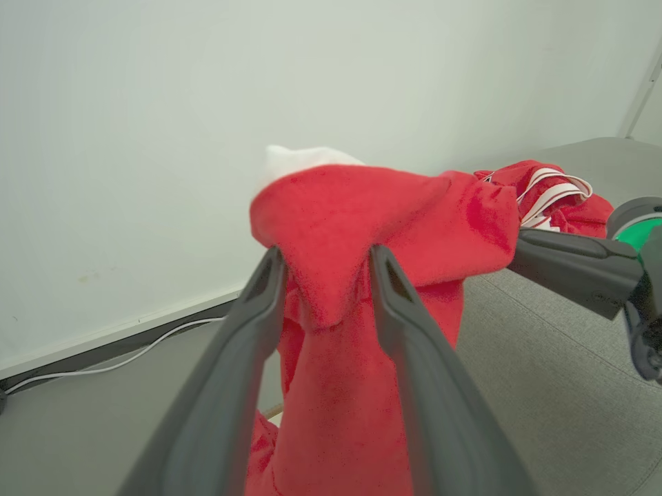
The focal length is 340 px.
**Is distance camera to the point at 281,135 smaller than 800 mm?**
Yes.

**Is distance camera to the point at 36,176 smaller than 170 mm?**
No.

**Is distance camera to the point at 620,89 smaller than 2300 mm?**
Yes.

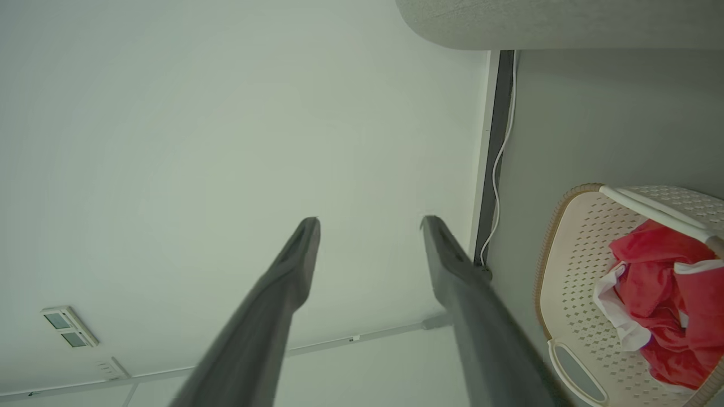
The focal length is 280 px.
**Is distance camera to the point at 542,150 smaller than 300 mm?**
No.

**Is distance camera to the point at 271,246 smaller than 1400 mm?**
Yes.

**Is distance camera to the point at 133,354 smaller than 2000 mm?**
Yes.

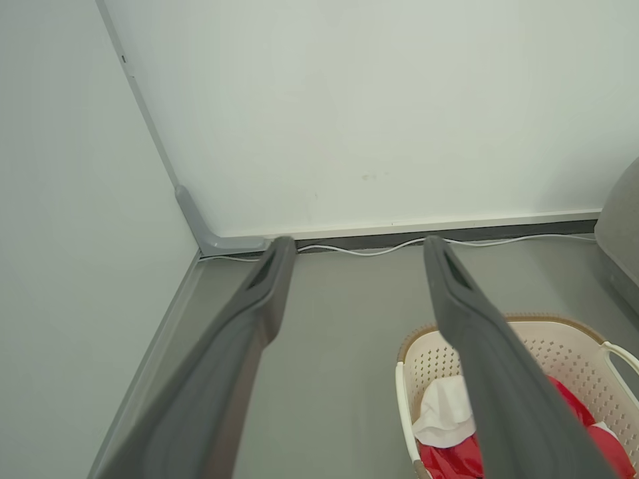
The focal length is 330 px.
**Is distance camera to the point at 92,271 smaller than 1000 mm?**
Yes.

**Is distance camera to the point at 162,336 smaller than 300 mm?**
No.

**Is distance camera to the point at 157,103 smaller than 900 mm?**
Yes.

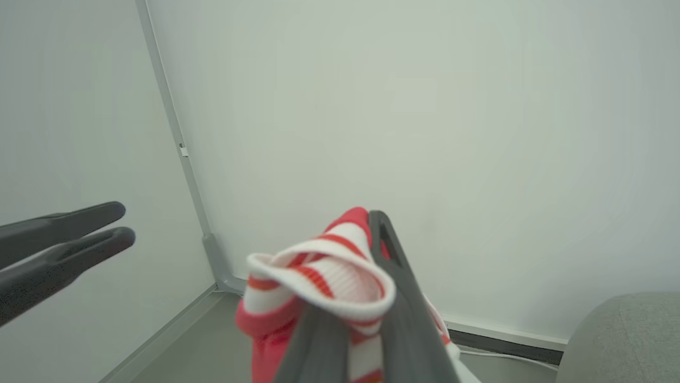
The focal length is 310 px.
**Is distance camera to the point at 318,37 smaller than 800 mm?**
Yes.

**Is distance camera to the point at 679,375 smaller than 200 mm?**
No.

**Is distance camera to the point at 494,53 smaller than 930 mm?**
Yes.

